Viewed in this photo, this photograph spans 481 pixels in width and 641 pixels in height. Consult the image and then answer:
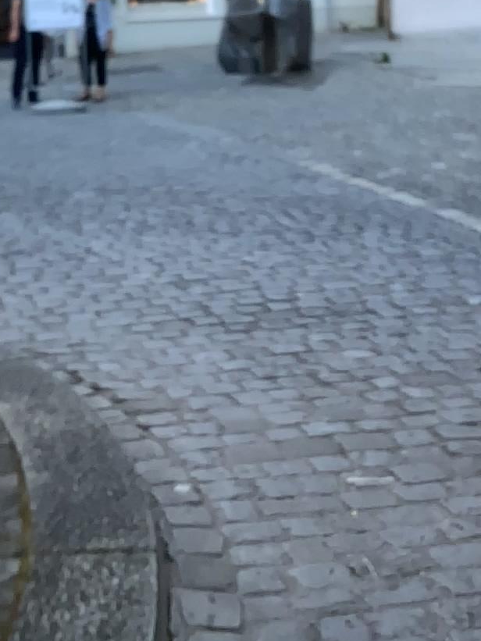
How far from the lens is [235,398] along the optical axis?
408 centimetres

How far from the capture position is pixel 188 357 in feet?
14.8

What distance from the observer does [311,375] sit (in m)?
4.31

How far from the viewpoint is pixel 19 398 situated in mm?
3884

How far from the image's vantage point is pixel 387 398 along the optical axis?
13.4 ft

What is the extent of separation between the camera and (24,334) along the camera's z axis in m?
4.71

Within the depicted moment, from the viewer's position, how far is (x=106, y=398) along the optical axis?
13.1 ft

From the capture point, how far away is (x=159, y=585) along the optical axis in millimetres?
2676
